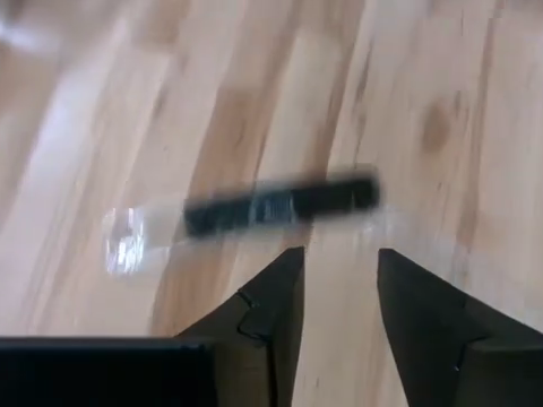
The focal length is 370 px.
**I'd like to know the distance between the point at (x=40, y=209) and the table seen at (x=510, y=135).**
About 0.323 metres.

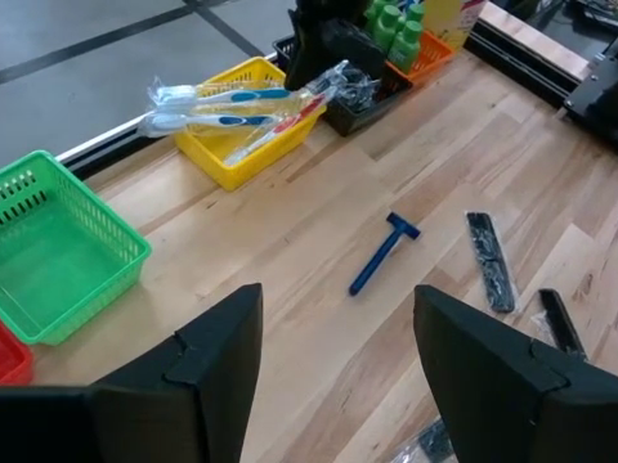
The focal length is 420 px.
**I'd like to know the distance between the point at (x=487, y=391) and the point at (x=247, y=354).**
About 0.046 metres.

